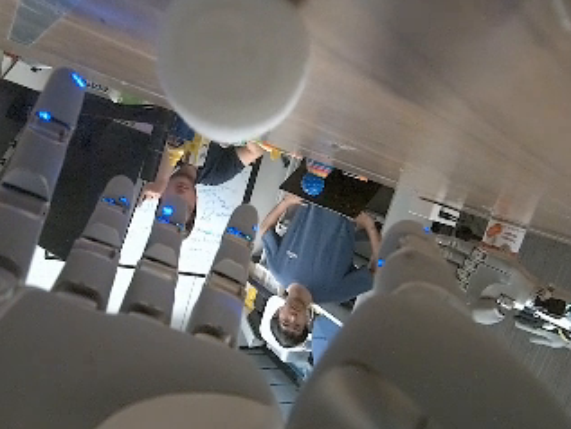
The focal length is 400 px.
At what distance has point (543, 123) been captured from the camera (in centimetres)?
13.9

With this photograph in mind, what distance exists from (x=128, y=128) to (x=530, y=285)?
867 mm

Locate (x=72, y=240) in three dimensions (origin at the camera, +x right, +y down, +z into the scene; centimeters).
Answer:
(-56.0, 6.4, 96.8)

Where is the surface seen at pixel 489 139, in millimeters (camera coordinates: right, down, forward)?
(82, -28, 183)

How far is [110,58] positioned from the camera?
0.284 m

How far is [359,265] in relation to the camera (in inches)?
103.81

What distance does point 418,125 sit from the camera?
19.8 cm

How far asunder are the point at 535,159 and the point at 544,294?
569 millimetres

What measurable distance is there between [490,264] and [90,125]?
0.919 m

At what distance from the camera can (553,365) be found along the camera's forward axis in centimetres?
217.9

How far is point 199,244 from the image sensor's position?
8.886 feet

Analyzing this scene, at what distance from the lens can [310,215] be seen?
2.429m

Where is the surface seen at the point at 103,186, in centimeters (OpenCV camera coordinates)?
(-46.7, -6.6, 95.7)

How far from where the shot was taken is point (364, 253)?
2637mm

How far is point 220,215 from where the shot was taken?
9.061 ft
